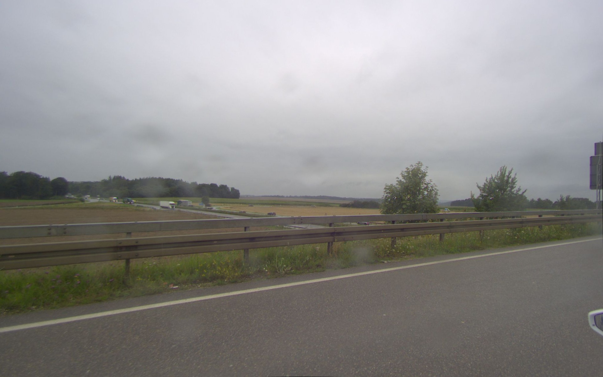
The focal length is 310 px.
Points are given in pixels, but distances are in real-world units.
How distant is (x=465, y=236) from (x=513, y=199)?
62.7 feet

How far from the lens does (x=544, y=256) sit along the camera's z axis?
24.1ft

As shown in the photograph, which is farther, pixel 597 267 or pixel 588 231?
pixel 588 231

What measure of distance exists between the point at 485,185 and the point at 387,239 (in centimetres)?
2434

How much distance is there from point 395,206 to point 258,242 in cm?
1167

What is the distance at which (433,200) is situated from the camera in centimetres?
1546

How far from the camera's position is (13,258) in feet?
139

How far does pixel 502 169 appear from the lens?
90.1 ft

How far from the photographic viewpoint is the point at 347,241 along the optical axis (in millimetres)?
7636

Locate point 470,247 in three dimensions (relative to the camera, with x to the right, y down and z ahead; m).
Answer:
(4.57, 1.49, 8.48)

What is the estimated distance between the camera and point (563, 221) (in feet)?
41.1

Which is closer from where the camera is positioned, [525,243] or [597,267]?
[597,267]

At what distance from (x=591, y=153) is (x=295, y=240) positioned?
2758 centimetres

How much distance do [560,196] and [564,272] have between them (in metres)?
31.0

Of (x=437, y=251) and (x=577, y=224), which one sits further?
(x=577, y=224)

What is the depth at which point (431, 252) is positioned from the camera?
7.69m

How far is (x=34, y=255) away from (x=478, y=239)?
5587 centimetres

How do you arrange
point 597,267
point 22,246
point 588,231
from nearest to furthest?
point 22,246, point 597,267, point 588,231

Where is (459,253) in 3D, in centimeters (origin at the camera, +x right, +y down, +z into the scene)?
(386, 150, 767)

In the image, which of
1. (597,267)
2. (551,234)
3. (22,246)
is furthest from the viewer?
(551,234)

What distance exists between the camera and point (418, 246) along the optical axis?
8025 mm

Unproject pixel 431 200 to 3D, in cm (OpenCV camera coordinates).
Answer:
(633, 45, 1539)

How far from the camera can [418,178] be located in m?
15.9
